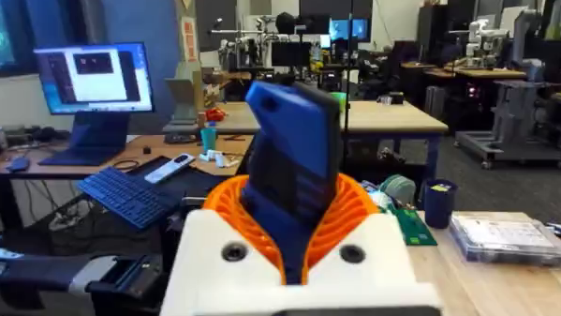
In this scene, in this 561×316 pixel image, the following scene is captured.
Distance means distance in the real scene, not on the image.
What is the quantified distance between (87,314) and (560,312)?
694mm

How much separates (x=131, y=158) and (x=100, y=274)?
4.390ft

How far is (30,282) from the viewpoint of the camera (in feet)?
1.21

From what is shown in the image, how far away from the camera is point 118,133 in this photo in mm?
1782

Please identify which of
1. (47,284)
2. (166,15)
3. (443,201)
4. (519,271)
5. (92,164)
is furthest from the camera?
(166,15)

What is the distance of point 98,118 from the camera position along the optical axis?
179.5 centimetres

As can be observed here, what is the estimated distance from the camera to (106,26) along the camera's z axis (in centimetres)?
234.1

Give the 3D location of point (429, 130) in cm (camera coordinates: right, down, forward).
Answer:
(81.6, -14.9, 187.1)

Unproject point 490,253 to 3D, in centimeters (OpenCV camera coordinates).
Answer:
(42.1, 19.2, 68.4)

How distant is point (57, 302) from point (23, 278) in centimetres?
4.6

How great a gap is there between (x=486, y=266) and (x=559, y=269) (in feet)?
0.44

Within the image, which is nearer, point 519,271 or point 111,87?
point 519,271

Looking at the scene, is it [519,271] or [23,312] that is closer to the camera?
[23,312]

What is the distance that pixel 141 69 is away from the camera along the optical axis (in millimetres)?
1677

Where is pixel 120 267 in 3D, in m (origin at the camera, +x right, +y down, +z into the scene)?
(-0.181, 0.124, 0.389)

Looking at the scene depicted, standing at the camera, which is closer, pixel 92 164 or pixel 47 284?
pixel 47 284

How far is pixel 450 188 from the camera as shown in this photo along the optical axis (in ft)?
2.68

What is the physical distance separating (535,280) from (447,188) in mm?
257

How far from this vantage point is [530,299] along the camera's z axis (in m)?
0.59

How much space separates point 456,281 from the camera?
63.5 cm

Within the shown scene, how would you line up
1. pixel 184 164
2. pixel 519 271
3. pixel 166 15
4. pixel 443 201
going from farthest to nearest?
pixel 166 15, pixel 184 164, pixel 443 201, pixel 519 271

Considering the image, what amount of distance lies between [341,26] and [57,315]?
4675 mm

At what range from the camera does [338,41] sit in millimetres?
4496
